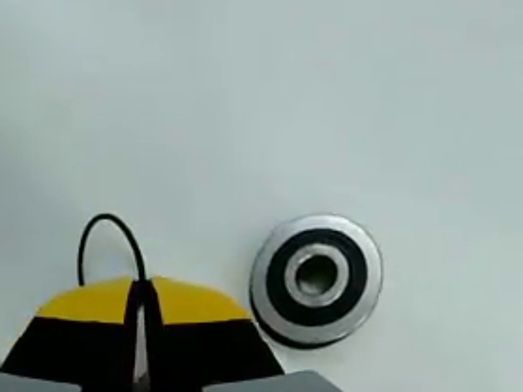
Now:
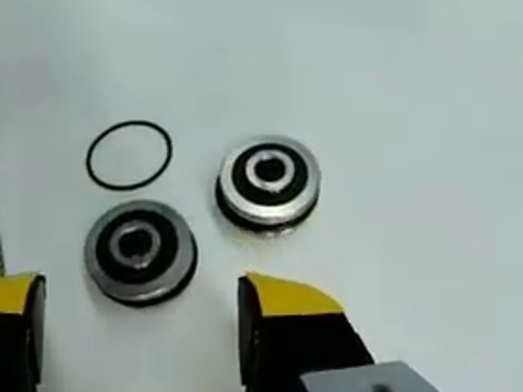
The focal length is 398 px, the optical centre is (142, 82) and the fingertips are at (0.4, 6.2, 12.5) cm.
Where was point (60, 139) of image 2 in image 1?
[42, 267]
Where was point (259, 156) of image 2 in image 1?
[299, 258]
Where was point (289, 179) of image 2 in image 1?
[344, 283]
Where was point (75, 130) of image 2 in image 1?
[53, 250]
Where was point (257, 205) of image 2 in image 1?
[314, 327]
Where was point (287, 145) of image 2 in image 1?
[327, 227]
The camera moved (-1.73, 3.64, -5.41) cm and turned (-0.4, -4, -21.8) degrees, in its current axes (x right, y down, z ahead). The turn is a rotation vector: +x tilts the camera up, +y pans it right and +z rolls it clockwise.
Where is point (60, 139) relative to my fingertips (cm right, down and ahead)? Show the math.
Same point in image 1: (42, 267)
Lens distortion: too large to triangulate
Depth ≈ 21.7 cm
Right of the camera ≈ -4.6 cm
Down from the camera ≈ 3.2 cm
From the fingertips = (right, down, depth) − fingertips = (-4.6, 3.2, 21.7) − (0.4, 6.2, 12.5) = (-5.0, -3.0, 9.2) cm
Between the fingers? no
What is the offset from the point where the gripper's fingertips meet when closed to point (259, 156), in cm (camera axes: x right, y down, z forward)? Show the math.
Same point in image 1: (299, 258)
Lens distortion: too large to triangulate
Depth ≈ 15.8 cm
Right of the camera ≈ 4.8 cm
Down from the camera ≈ 3.1 cm
From the fingertips = (right, down, depth) − fingertips = (4.8, 3.1, 15.8) − (0.4, 6.2, 12.5) = (4.4, -3.1, 3.3) cm
Between the fingers? no
